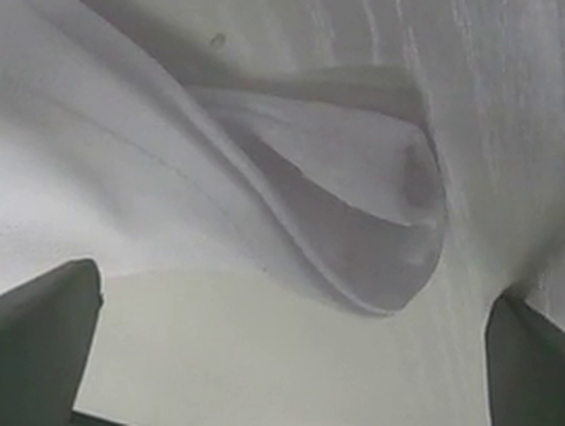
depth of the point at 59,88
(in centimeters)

13.2 cm

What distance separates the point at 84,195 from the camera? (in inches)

6.2 in

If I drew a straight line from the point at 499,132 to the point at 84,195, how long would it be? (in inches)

3.3 in

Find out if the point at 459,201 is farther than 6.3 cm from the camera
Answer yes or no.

yes

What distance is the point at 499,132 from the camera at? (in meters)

0.108 m

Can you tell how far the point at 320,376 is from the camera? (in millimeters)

215 mm

